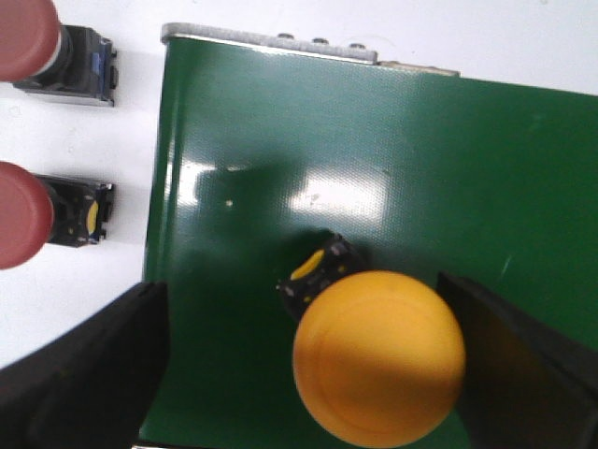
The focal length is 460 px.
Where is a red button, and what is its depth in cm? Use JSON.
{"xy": [25, 205], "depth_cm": 16.1}
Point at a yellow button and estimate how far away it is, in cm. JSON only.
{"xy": [378, 351], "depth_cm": 10.5}
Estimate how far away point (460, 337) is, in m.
0.11
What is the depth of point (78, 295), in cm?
23.6
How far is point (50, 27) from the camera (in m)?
0.16
